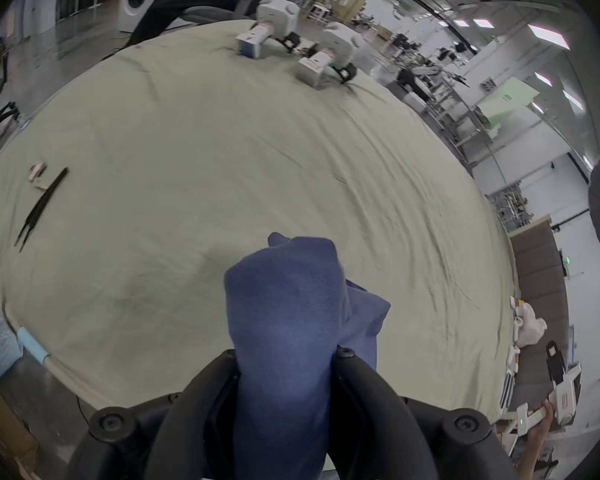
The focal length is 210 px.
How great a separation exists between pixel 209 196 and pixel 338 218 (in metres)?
0.136

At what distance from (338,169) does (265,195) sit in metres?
0.115

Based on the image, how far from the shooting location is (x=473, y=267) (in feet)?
1.250

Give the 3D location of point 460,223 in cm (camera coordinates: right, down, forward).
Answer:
(38.8, -4.4, 41.6)

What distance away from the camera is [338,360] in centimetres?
8.4

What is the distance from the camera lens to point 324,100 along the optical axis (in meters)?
0.334

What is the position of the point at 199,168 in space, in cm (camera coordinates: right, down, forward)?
(-9.6, -7.0, 18.1)

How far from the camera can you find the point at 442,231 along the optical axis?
0.348 m

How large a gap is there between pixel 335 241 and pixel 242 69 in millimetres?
335

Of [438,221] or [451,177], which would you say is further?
[451,177]

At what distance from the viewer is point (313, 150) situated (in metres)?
0.259

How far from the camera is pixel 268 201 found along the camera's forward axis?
0.200 metres

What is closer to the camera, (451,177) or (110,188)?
(110,188)

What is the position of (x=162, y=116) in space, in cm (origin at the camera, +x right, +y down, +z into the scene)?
(-15.7, -14.6, 18.4)

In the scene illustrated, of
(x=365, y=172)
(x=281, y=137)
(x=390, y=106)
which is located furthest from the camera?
(x=390, y=106)

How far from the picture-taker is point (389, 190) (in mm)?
302

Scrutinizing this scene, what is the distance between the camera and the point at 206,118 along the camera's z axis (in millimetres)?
208

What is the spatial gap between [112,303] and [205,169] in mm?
145

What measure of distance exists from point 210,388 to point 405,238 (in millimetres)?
288

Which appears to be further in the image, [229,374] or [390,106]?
[390,106]

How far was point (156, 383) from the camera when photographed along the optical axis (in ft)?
0.345

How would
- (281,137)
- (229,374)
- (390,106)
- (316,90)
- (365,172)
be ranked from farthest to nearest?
(390,106), (316,90), (365,172), (281,137), (229,374)

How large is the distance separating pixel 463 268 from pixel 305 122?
1.323ft
